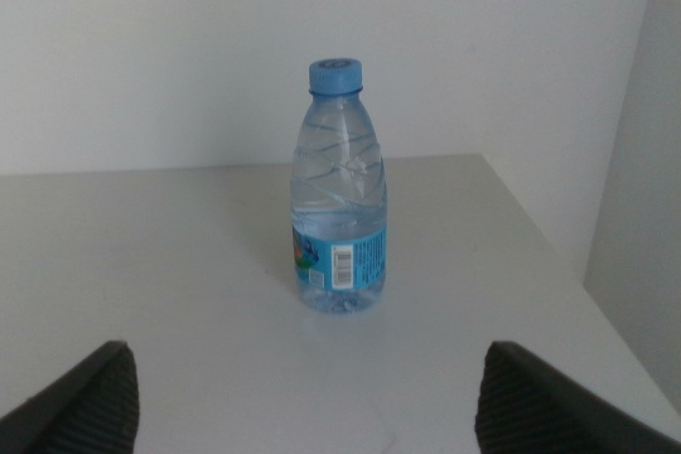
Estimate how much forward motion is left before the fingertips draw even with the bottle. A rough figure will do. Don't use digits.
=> two hundred forty-two millimetres
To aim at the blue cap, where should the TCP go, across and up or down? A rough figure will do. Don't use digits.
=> right by twenty-four millimetres; up by forty millimetres
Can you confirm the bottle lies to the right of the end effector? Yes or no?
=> yes
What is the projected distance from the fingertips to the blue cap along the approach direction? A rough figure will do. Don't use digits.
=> two hundred thirty-three millimetres
